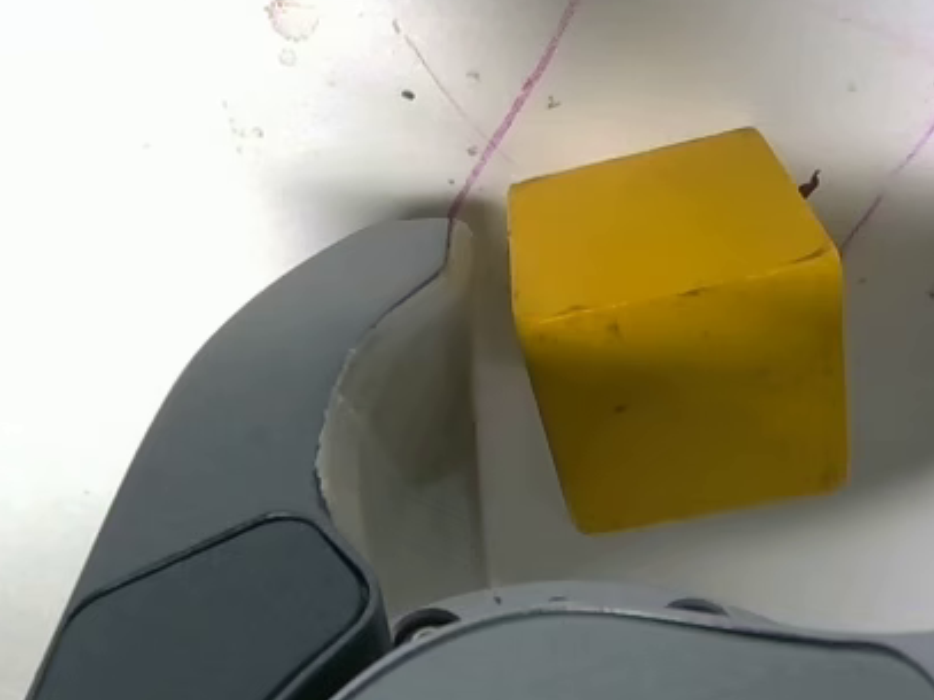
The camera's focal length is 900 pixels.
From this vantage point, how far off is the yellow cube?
11.3 cm
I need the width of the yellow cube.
4.0 cm
